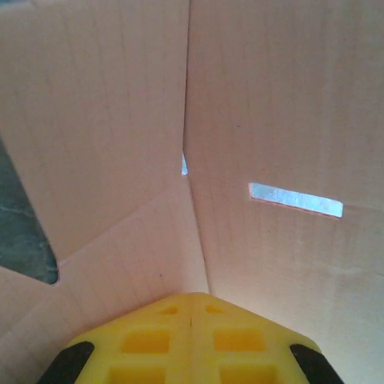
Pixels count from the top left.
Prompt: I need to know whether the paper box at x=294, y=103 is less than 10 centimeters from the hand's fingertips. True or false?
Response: True.

